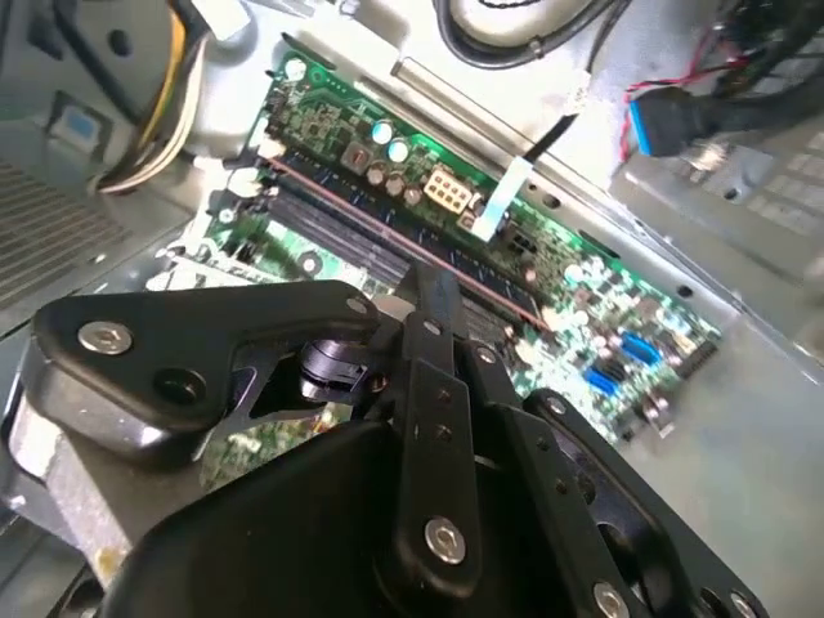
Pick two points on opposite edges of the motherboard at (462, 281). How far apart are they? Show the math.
Actual size ≈ 23.7 cm
Opposite edges: (253, 170), (673, 393)
Apparent size = √((673 - 253)² + (393 - 170)²) = 476 px
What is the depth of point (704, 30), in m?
0.21
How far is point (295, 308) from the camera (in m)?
0.10
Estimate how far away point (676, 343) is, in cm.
25.5
